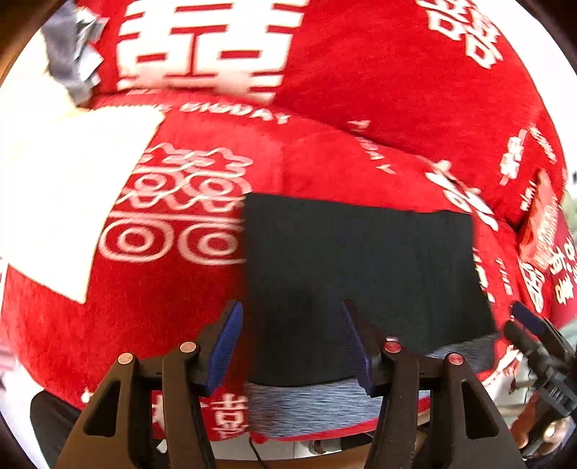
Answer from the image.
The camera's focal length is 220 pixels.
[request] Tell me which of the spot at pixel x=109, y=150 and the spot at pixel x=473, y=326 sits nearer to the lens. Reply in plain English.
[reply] The spot at pixel x=109, y=150 and the spot at pixel x=473, y=326 differ in depth, and the closer of them is the spot at pixel x=473, y=326.
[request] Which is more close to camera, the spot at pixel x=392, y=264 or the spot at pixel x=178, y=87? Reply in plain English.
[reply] Between the spot at pixel x=392, y=264 and the spot at pixel x=178, y=87, the one closer to the camera is the spot at pixel x=392, y=264.
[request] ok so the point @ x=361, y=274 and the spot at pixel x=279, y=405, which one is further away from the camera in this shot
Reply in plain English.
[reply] Between the spot at pixel x=279, y=405 and the point @ x=361, y=274, the one that lies farther from the camera is the point @ x=361, y=274.
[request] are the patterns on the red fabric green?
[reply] no, the patterns on the red fabric are white.
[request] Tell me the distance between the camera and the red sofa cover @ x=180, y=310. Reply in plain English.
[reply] The distance from the camera to the red sofa cover @ x=180, y=310 is 17.5 centimetres.
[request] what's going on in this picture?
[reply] a dark piece of clothing with a gray band lies on a red cover with white patterns, with black gripper fingers in front of it and another gripper off to the right.
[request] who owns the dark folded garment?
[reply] can't tell from the photo
